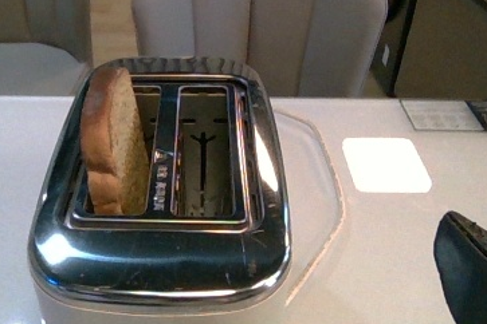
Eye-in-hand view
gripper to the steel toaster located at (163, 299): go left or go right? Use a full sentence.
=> Relative to my fingers, the steel toaster is on my left.
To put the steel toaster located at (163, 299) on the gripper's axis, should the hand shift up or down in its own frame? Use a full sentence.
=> In the gripper's own frame, pointing straight at the steel toaster located at (163, 299) requires the gripper to move down.
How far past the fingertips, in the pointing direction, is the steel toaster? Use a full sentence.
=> For the fingertips to be even with the steel toaster, the arm must advance 10.6 centimetres.
